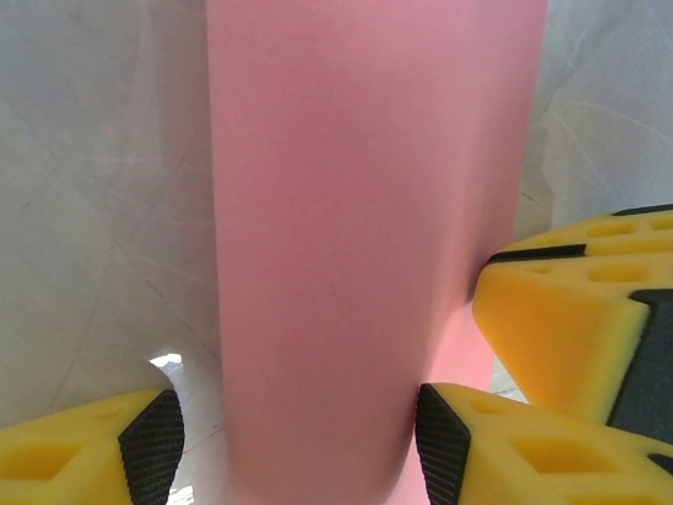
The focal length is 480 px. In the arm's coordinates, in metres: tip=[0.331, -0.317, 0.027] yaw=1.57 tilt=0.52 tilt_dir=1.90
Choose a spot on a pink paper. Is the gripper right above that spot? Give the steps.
Pink paper: at (373, 54)
Spot straight below the gripper: (293, 407)
Error right in the image: about 0.012 m
Error up in the image: about 0.065 m
Image right, in the arm's axes = (cos(yaw), sin(yaw)) = (cos(1.57), sin(1.57)) = (0.001, 1.000)
Image up, in the arm's axes = (-sin(yaw), cos(yaw)) = (-1.000, 0.001)
Move = error right * image right + error up * image up = 0.012 * (0.001, 1.000) + 0.065 * (-1.000, 0.001) = (-0.065, 0.012) m
New position = tip + move = (0.331, -0.317) + (-0.065, 0.012) = (0.266, -0.305) m
Length of the move = sqrt((-0.065)^2 + 0.012^2) = 0.066 m
Lined up (within 0.02 m)? 0.066 >= 0.02, so no
